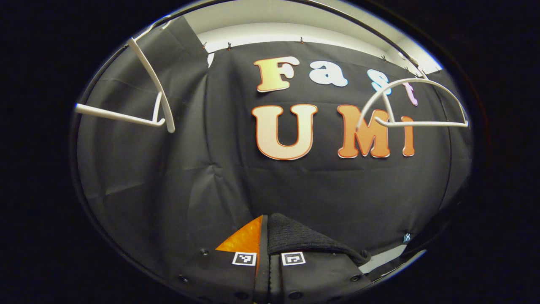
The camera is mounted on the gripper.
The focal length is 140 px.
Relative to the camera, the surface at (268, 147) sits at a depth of 69.7 centimeters.
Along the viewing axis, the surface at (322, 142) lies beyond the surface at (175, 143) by 11.4 centimeters.
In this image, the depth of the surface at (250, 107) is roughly 70.4 centimeters.
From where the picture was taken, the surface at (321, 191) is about 64.4 centimeters away.
